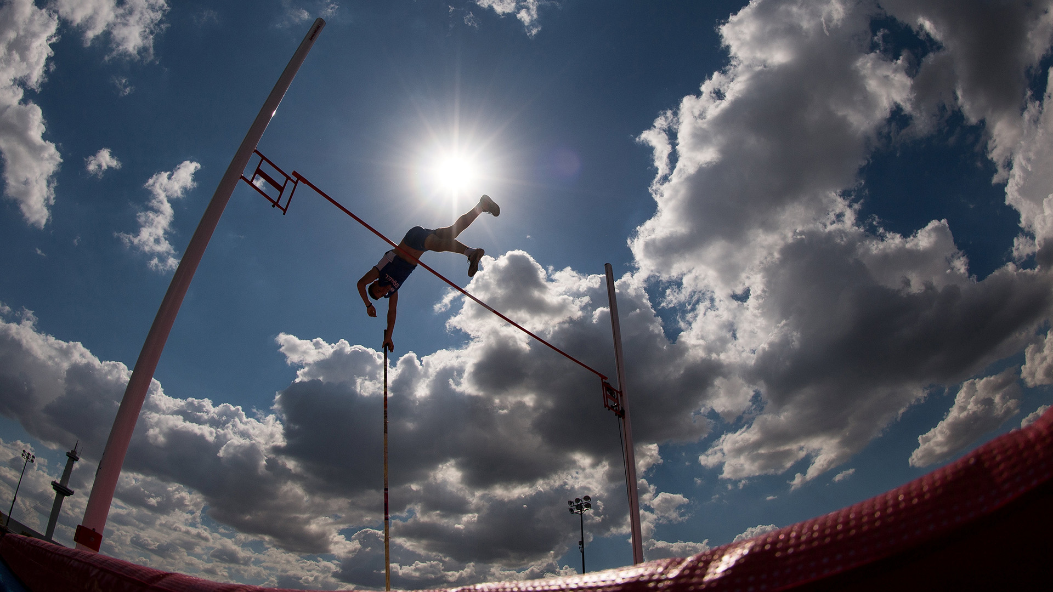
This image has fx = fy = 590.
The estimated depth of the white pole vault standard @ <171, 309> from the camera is 13.8 ft.
